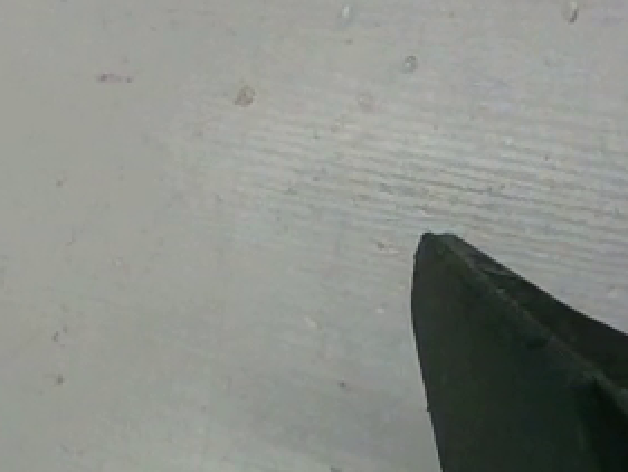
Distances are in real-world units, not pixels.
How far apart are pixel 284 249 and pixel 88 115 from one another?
0.071m

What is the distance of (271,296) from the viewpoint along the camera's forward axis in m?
0.238

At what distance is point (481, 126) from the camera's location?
224 millimetres

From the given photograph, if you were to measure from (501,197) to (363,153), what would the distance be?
0.034 m

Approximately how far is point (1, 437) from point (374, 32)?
146mm

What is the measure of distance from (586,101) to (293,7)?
0.076 meters

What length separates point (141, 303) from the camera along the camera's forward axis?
0.250m

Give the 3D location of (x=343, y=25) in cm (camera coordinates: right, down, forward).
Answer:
(0.7, -5.2, 23.9)

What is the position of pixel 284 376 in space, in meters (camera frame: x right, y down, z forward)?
(-0.007, 0.033, 0.234)

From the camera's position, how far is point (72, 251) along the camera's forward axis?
260 millimetres

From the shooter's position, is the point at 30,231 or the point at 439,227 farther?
the point at 30,231

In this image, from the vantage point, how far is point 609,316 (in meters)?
0.210

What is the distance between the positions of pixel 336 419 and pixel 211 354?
3.5cm

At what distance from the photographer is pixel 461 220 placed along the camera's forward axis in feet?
0.731

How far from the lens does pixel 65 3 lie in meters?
0.271

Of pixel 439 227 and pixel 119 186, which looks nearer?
pixel 439 227

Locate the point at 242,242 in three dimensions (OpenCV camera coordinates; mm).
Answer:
(-18, 1, 242)

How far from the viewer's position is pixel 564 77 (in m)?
0.218

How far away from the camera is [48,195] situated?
265mm

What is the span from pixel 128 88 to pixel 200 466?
0.100 meters

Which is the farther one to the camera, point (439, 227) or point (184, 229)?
point (184, 229)
